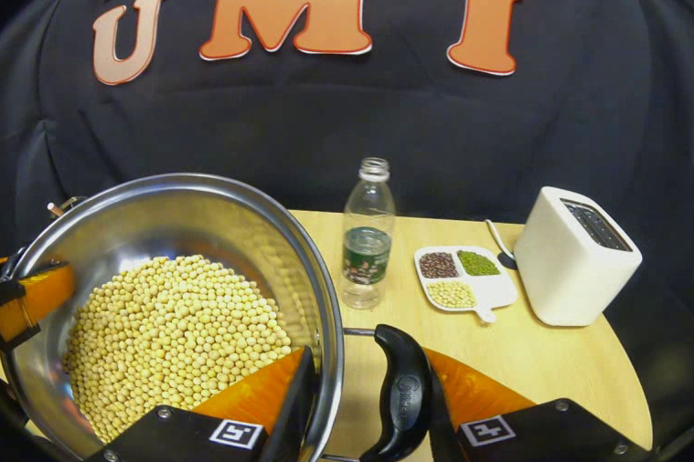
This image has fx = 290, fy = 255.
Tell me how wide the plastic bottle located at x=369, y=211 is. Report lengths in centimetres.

5.8 cm

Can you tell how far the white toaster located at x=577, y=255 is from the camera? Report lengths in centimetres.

31.8 cm

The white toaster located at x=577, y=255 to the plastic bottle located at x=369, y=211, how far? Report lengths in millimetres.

296 mm

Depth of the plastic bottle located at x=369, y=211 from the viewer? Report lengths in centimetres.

33.7 cm

